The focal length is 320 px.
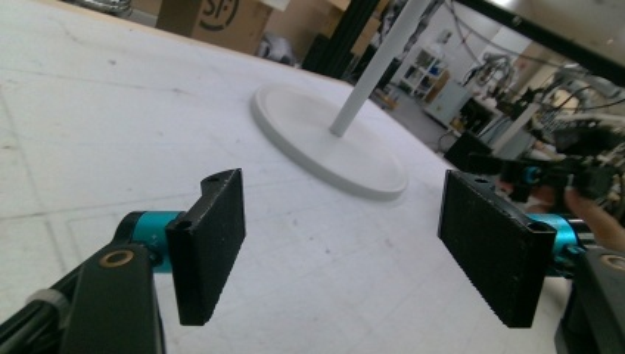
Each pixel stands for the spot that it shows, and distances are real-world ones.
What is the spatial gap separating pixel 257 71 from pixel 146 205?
0.33 m

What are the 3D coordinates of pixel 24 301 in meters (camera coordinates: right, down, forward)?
(-0.101, 0.044, 0.112)

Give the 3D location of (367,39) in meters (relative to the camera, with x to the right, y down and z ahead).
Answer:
(0.588, -1.476, 3.415)

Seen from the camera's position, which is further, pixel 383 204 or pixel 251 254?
pixel 383 204

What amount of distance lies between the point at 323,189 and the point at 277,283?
12.4 centimetres

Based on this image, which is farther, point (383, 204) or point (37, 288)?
point (383, 204)

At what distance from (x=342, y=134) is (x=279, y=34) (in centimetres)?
300.4

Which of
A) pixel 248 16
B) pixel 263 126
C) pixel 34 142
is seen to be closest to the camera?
pixel 34 142

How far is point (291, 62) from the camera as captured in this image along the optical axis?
8.250 ft

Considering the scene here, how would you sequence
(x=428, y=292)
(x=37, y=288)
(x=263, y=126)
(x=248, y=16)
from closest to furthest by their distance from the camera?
1. (x=37, y=288)
2. (x=428, y=292)
3. (x=263, y=126)
4. (x=248, y=16)

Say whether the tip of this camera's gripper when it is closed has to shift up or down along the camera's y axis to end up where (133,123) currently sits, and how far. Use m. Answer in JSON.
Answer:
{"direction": "up", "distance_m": 0.046}

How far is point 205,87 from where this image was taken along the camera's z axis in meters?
0.33

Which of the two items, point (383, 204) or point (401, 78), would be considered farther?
point (401, 78)

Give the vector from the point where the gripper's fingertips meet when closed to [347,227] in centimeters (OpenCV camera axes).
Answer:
(1.9, 3.4, 15.0)

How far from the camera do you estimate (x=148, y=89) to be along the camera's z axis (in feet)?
0.90

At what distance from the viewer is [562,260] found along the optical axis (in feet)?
0.23

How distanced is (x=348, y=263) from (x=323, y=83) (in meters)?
0.45

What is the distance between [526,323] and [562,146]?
15.20 inches

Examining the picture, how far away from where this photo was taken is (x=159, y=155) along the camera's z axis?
216 millimetres

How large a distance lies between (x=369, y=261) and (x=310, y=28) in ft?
11.06

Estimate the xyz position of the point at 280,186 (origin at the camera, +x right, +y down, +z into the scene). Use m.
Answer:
(-0.026, 0.008, 0.261)

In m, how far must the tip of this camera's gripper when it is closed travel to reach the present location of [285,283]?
0.09

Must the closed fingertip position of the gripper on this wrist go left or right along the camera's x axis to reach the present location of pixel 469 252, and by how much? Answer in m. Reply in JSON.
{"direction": "right", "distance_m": 0.034}

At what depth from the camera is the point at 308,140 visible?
33.2 cm

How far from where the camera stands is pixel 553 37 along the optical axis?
0.93m

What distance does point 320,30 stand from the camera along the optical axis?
10.837 ft

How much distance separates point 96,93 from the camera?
231 mm
